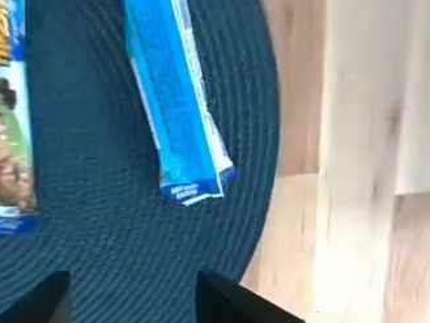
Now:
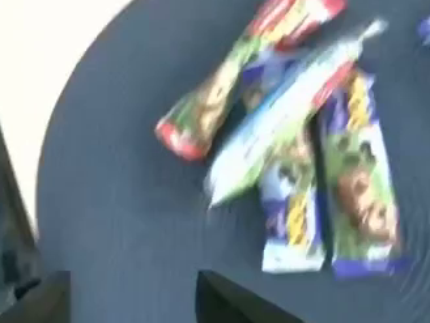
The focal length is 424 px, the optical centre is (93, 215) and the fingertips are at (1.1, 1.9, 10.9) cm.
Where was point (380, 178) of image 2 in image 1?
[19, 126]
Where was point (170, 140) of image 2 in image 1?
out of view
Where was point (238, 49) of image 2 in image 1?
out of view
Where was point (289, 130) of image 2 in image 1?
out of view
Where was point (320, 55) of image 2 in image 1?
out of view
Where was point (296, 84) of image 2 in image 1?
out of view
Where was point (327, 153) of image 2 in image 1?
out of view
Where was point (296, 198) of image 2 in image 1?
out of view
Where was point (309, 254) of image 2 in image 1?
out of view
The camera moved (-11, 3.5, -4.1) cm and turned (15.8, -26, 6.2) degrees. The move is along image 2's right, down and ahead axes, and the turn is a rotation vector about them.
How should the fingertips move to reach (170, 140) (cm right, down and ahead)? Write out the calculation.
Same point in image 1: out of view, so can't triangulate
Estimated depth ≈ 28.7 cm
Right of the camera = (x − centre x) × depth / focal length = (170 − 93) × 28.7 / 424 = 5.2 cm
Down from the camera = (y − centre y) × depth / focal length = (140 − 215) × 28.7 / 424 = -5.1 cm
From the fingertips = (right, down, depth) − fingertips = (5.2, -5.1, 28.7) − (1.1, 1.9, 10.9) = (4.1, -7.0, 17.8) cm
Is that point where the fingertips would close? no
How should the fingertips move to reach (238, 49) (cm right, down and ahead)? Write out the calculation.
Same point in image 1: out of view, so can't triangulate
Estimated depth ≈ 26.1 cm
Right of the camera = (x − centre x) × depth / focal length = (238 − 93) × 26.1 / 424 = 8.9 cm
Down from the camera = (y − centre y) × depth / focal length = (49 − 215) × 26.1 / 424 = -10.2 cm
From the fingertips = (right, down, depth) − fingertips = (8.9, -10.2, 26.1) − (1.1, 1.9, 10.9) = (7.8, -12.1, 15.2) cm
Is that point where the fingertips would close? no
